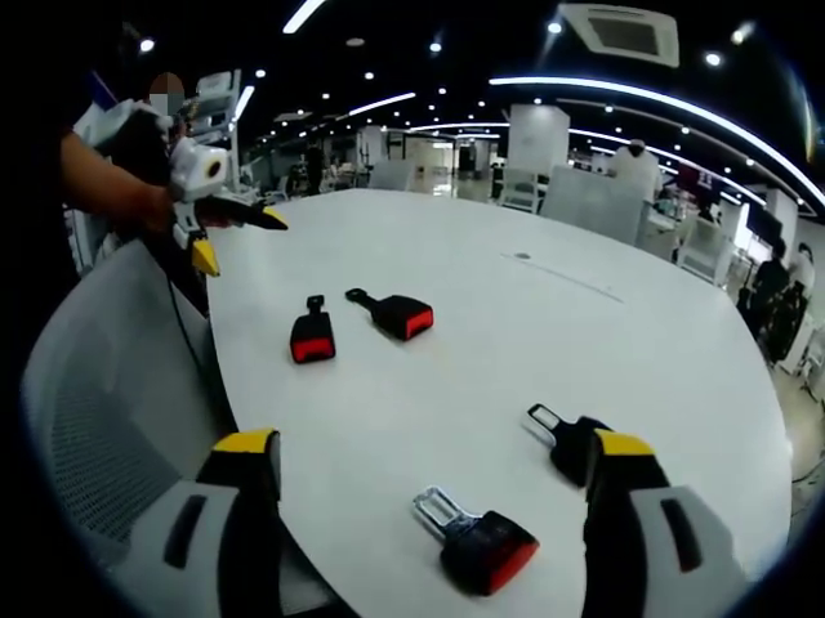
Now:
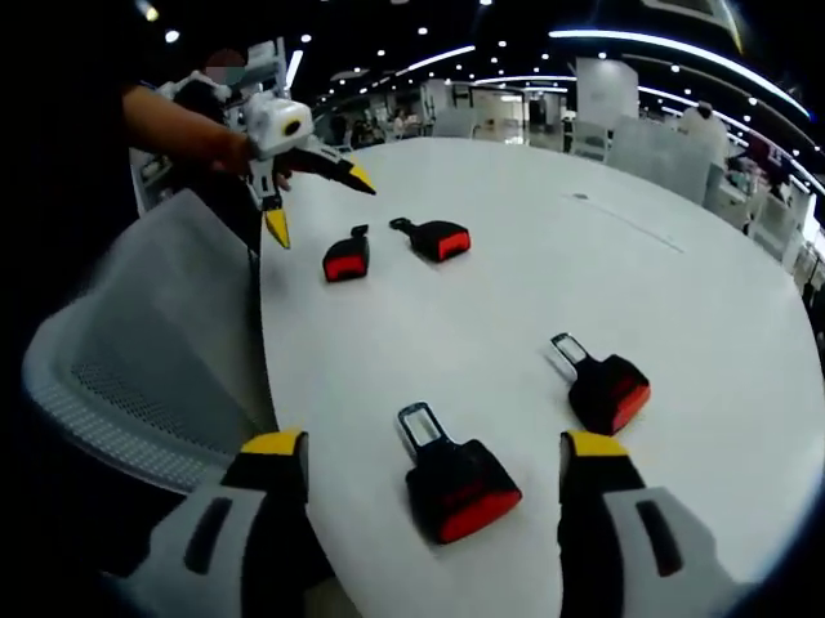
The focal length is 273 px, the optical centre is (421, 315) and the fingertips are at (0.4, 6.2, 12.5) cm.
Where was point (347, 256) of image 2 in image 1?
[315, 338]
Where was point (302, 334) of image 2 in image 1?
[283, 421]
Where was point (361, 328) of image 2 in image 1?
[346, 416]
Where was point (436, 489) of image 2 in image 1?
[474, 557]
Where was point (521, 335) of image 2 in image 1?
[498, 410]
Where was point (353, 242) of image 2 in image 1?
[316, 320]
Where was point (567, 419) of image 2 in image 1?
[553, 476]
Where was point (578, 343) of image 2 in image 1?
[550, 411]
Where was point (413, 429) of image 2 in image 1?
[431, 513]
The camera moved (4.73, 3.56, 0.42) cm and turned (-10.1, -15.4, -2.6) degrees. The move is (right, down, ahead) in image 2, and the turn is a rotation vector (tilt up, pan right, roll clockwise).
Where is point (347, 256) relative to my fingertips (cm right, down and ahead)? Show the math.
Match in image 1: (315, 338)
Lens distortion: small
With the camera's turn undone = (315, 338) rotated by (10.1, 15.4, 2.6) degrees = (393, 287)
Parallax in x = 393 - 347 = 46 px
Pixels from centre = 393 - 421 = -28 px
Depth = (focal length * move right - pixels from centre * move ahead) / parallax = (273 * 4.73 - (-28) * 0.42) / 46 = (1291.29 - (-11.76)) / 46 = 1303.05 / 46 = 28.3 cm
Right of the camera ≈ -8.1 cm
Down from the camera ≈ -6.4 cm
Offset = (right, down, depth) - fingertips = (-8.1, -6.4, 28.3) - (0.4, 6.2, 12.5) = (-8.5, -12.6, 15.8) cm
Between the fingers? no
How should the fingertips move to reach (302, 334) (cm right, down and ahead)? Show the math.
Match in image 1: (283, 421)
Lens distortion: too large to triangulate
Depth by eye ≈ 24.8 cm
Right of the camera ≈ -11.7 cm
Down from the camera ≈ 1.8 cm
Offset = (right, down, depth) - fingertips = (-11.7, 1.8, 24.8) - (0.4, 6.2, 12.5) = (-12.1, -4.4, 12.3) cm
Between the fingers? no
